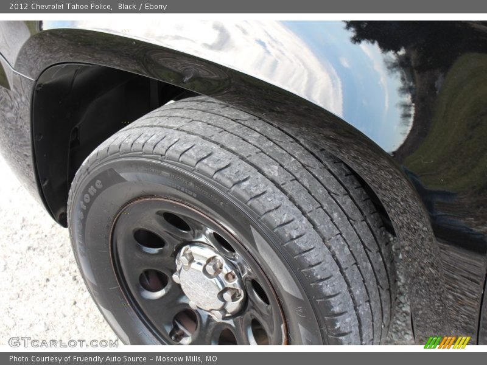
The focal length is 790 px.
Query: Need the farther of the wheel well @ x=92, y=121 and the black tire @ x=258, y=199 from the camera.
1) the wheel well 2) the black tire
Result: 1
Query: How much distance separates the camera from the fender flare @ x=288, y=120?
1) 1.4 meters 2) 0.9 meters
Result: 1
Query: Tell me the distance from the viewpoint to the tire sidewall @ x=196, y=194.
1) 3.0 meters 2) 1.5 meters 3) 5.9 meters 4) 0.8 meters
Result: 2
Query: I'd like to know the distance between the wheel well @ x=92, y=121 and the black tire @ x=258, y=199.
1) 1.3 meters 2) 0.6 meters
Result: 2
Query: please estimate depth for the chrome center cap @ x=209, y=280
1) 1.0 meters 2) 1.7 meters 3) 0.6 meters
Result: 2
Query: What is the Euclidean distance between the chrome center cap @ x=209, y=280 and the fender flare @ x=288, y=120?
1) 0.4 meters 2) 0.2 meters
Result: 1
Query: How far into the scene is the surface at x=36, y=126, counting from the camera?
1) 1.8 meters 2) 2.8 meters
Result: 1
